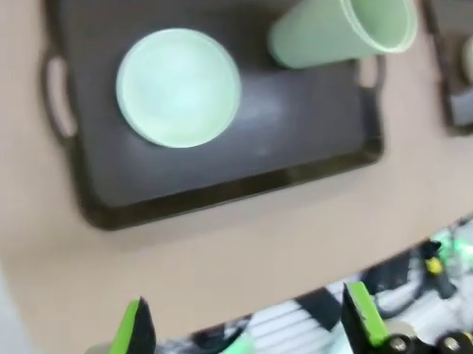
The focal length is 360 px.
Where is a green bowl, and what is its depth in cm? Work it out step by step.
Pixel: (178, 82)
Endpoints: (178, 28), (178, 147)
Size in the image = 147 - 28 = 119 px
Physical size ~ 13.6 cm
Depth = focal length * physical size / size in the image = 360 * 13.6 / 119 = 41.1 cm
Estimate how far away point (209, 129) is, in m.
0.402
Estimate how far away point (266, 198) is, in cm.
46.6
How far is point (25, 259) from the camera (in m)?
0.343
